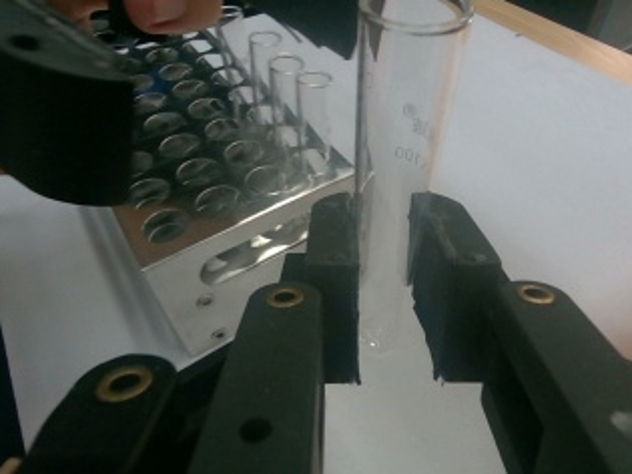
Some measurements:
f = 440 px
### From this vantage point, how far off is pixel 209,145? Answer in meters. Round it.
0.22

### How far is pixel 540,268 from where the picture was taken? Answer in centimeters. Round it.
25

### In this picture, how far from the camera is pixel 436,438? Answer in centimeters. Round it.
19

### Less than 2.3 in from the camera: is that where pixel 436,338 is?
No.

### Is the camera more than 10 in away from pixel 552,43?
Yes.

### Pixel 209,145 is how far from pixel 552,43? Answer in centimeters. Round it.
43

